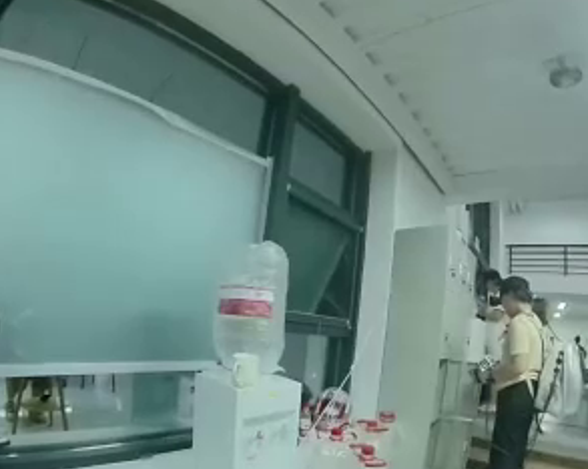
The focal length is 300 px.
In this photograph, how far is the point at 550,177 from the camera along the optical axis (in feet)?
8.35

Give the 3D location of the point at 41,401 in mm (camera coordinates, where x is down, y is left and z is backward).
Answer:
(596, 1058, -906)

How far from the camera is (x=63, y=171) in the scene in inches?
43.92

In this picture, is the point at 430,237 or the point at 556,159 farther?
the point at 556,159

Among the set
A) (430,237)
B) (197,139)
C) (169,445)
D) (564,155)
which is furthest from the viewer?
(564,155)

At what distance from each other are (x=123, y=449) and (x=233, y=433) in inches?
27.77

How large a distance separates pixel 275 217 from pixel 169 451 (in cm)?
137.2

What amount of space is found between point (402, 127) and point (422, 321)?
1.58 m

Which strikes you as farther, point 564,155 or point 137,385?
point 564,155

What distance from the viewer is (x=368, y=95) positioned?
7.098 feet

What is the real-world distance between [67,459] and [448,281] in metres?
2.34

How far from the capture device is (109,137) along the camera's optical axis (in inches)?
50.22

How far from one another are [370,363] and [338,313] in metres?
0.47

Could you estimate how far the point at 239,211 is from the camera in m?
1.74

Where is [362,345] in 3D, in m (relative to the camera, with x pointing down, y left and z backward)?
(0.817, -0.519, -2.134)

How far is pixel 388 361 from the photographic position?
195.9 centimetres

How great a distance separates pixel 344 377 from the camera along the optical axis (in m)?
2.12

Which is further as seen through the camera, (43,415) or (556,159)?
(556,159)

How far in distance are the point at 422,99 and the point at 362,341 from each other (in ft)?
6.43

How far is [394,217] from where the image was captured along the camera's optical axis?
232.5 cm

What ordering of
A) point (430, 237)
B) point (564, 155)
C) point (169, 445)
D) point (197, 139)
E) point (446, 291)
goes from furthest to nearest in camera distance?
point (564, 155) > point (430, 237) > point (446, 291) > point (197, 139) > point (169, 445)

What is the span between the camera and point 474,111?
229.5 centimetres

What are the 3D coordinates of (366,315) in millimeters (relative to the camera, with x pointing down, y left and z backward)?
(595, -549, -2197)
